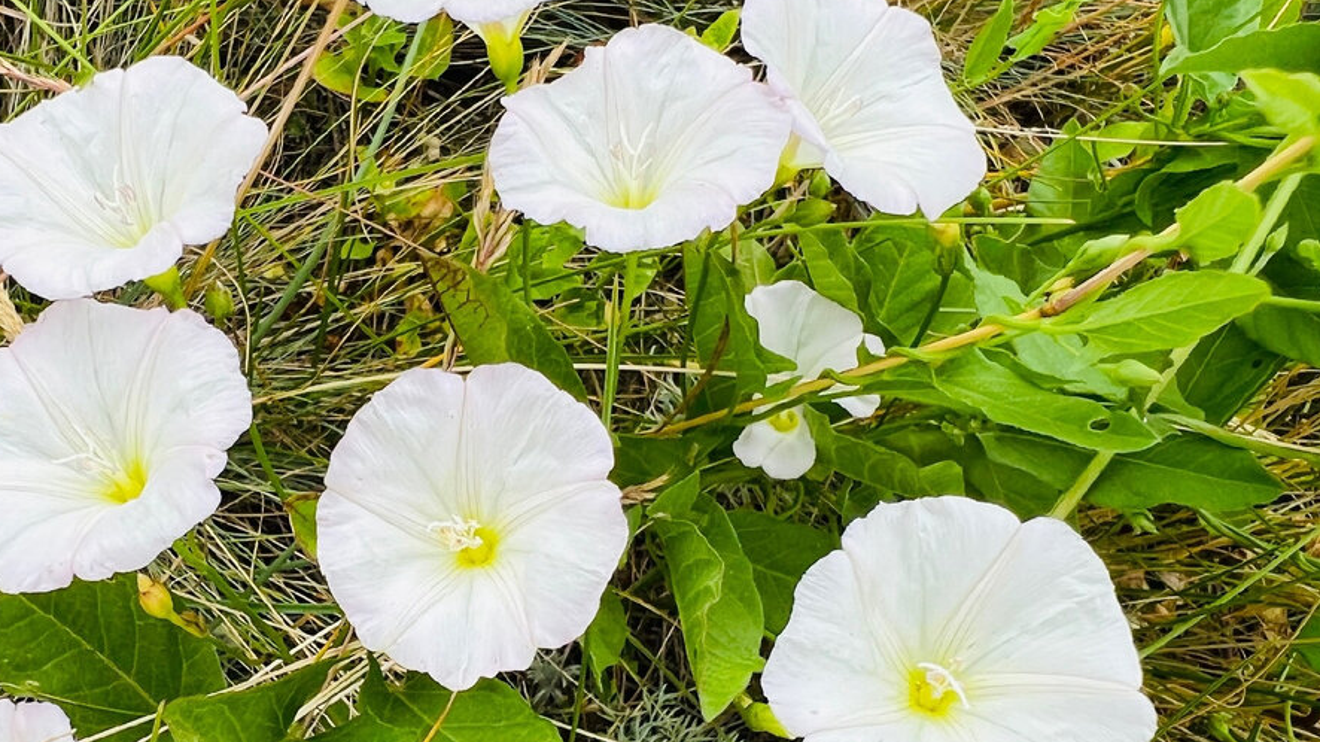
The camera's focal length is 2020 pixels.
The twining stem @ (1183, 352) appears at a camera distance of 18.6 cm.
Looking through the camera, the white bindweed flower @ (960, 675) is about 19.1 cm away.
